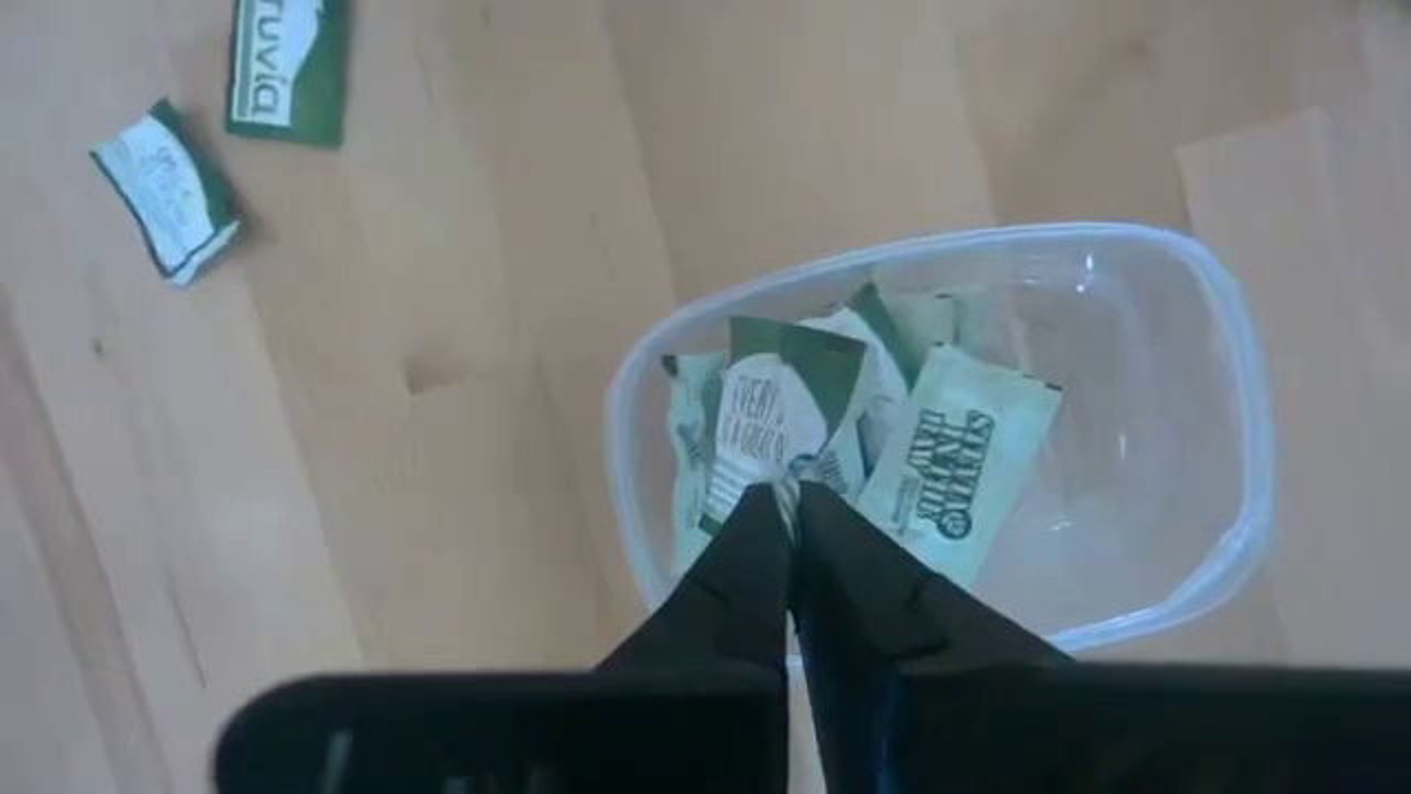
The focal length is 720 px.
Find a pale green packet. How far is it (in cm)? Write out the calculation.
Pixel: (938, 497)
Edges: (896, 432), (1017, 490)
Size in pixels = √((1017 − 896)² + (490 − 432)²) = 134 px
Actual size ≈ 3.5 cm
Depth = focal length × actual size ÷ size in pixels = 720 × 3.5 ÷ 134 = 18.8 cm
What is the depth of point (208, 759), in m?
0.271
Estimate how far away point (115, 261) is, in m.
0.247
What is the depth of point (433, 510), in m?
0.241
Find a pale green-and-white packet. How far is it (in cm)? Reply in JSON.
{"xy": [693, 371], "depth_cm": 18.6}
